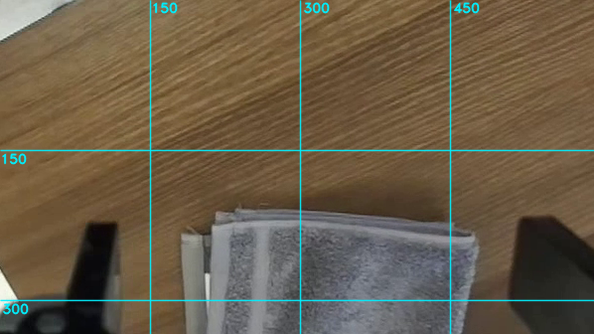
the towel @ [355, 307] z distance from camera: 0.494 m.
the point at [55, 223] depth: 0.482 m.
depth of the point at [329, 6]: 0.463 m.
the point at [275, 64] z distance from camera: 0.469 m.
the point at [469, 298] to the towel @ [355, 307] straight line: 0.081 m.
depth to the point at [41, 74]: 0.457 m.
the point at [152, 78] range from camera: 0.464 m.
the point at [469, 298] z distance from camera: 0.516 m.
